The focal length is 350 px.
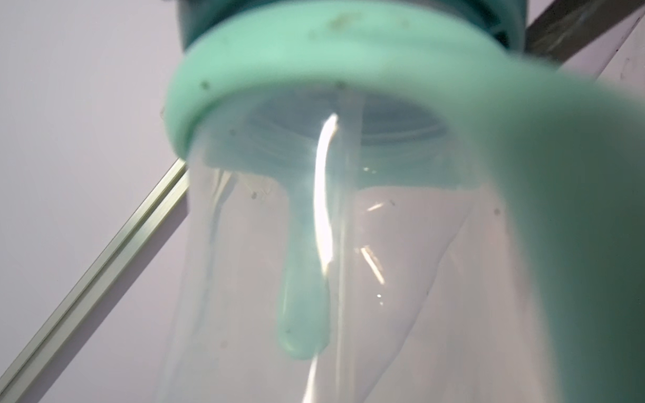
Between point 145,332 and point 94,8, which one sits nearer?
point 94,8

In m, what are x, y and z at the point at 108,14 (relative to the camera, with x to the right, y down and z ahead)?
(-0.236, -0.192, 0.446)

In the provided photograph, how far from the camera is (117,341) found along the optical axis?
0.48 metres

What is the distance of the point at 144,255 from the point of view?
47.6 centimetres

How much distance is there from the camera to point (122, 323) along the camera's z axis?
1.576 feet

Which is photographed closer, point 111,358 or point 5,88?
point 5,88

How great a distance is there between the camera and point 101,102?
45.1 cm

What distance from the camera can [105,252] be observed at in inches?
17.85

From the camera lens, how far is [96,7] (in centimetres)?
44.4

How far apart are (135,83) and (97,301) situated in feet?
0.82

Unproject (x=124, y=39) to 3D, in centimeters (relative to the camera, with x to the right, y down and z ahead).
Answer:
(-22.2, -16.9, 45.1)

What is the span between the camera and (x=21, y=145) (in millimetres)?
439

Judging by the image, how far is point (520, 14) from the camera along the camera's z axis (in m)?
0.06

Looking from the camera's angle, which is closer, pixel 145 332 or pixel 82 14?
pixel 82 14

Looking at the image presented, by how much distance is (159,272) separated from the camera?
48.4 centimetres

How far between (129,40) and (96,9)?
0.04 m

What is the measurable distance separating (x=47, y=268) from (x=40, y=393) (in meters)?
0.16

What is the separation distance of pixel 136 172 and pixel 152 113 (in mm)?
70

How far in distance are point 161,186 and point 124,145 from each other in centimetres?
6.0

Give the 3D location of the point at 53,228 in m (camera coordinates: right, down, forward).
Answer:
(-0.315, 0.034, 0.451)

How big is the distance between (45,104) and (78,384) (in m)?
0.33
